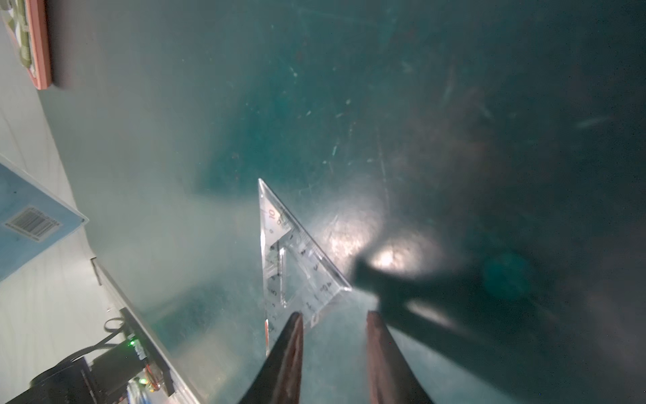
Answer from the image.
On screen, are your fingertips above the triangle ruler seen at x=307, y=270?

no

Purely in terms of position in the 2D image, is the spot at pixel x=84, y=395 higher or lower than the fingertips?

lower

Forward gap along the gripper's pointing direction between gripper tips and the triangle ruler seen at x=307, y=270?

about 3.0 centimetres

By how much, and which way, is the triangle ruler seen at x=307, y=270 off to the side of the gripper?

1.2 centimetres left

